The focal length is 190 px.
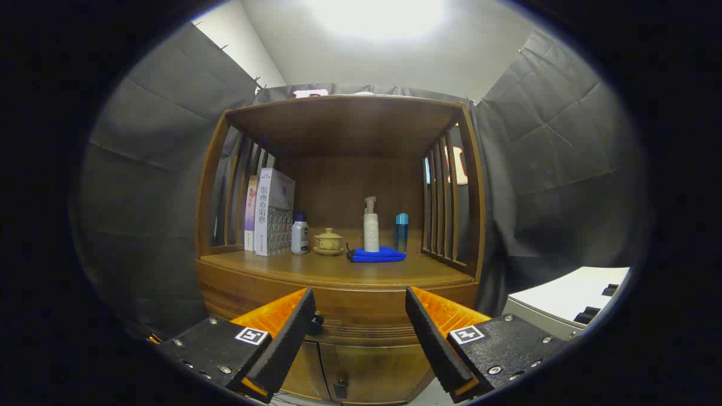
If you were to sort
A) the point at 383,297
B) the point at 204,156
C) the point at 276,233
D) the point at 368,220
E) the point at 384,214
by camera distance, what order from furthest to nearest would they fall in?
the point at 204,156, the point at 384,214, the point at 368,220, the point at 276,233, the point at 383,297

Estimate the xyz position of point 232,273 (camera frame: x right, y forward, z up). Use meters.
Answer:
(-0.231, 0.272, -0.144)

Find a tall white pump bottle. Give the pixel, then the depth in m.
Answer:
(370, 228), 0.545 m

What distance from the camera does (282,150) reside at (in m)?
0.592

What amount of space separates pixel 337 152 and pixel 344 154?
31mm

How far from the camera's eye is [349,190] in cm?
64.9

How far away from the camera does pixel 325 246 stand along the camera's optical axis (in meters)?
0.501

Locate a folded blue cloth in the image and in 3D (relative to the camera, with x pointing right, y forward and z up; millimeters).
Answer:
(378,255), at (43, 455, -147)

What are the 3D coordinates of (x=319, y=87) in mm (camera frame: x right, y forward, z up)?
(-294, 1131, 949)

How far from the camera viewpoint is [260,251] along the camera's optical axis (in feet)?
1.371

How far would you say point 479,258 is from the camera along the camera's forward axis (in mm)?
270

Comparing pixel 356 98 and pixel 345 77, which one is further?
pixel 345 77

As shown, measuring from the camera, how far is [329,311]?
0.262 m

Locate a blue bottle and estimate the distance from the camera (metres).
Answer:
[401,231], 0.532 metres

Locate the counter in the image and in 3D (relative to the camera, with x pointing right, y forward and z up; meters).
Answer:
(336,270), at (-0.048, 0.361, -0.153)

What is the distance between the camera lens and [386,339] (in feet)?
0.788

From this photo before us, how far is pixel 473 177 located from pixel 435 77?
7.137 ft

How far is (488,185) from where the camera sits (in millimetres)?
991

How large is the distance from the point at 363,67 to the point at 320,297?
2.438 m

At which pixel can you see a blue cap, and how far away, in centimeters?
[299, 217], 50.8 centimeters

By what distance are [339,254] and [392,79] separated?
7.522ft

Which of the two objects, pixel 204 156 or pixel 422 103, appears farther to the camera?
pixel 204 156

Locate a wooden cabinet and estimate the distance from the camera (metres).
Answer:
(354, 318), 0.259 metres
